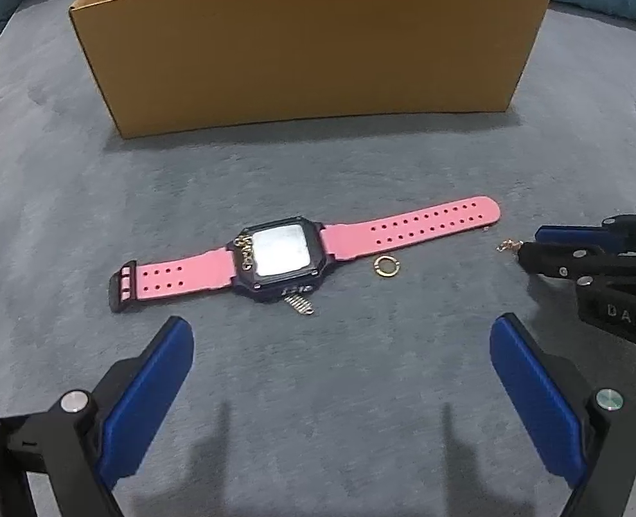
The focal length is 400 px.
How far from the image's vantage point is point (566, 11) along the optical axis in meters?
0.352

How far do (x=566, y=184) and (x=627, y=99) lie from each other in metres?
0.167

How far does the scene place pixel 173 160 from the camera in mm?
251

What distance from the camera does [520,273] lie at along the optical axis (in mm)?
205

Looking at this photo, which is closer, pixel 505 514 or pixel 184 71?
pixel 505 514

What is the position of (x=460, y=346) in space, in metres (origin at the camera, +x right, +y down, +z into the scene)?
(0.071, 0.046, 0.187)

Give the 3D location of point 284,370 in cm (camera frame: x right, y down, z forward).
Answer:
(-1.7, 5.4, 18.6)

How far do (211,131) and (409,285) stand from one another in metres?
0.171

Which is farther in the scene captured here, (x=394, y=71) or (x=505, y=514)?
(x=394, y=71)

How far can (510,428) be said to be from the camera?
0.539 ft

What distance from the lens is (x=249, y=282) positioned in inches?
7.84

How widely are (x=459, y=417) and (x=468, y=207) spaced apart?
0.410 ft

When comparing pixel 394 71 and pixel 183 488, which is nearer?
pixel 183 488

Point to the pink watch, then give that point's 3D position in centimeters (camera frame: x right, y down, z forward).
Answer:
[306, 246], at (-0.6, -0.6, 20.7)

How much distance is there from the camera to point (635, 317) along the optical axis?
106mm

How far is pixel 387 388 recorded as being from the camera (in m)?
0.179

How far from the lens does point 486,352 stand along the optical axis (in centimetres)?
18.5

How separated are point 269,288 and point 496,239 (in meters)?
0.134
